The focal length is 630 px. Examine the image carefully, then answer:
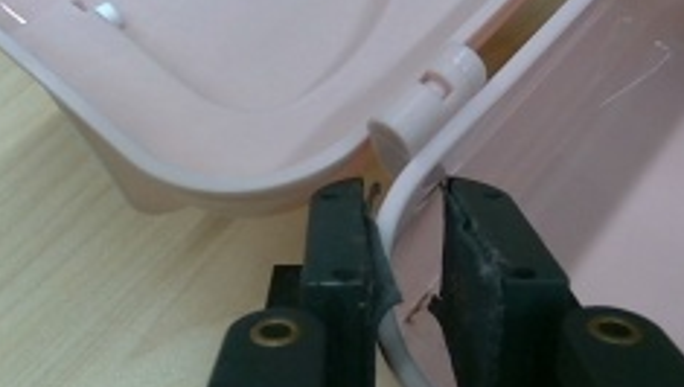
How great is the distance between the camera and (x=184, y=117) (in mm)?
132

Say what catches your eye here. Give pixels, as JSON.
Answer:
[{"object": "white hinge", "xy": [432, 106]}]

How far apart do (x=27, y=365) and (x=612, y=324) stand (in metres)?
0.19

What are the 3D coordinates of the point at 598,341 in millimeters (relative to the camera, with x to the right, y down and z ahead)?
(27, 16, 66)

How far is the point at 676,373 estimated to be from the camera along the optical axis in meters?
0.06

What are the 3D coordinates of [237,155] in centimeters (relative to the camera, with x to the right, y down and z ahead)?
(-1.9, -0.7, 11.5)

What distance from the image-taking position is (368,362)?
7.6 cm

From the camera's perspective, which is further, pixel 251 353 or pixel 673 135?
pixel 673 135

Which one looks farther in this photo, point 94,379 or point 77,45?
point 94,379

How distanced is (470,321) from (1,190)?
0.20 meters

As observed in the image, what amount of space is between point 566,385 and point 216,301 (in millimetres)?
164

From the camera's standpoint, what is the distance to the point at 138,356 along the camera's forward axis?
20.7cm

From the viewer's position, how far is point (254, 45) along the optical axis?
15.4cm

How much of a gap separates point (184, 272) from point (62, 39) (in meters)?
0.10

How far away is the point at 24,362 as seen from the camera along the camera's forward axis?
0.20m

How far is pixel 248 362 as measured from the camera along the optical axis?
0.213 feet

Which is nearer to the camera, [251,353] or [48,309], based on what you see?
[251,353]

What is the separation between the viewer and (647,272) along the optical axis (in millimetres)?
222
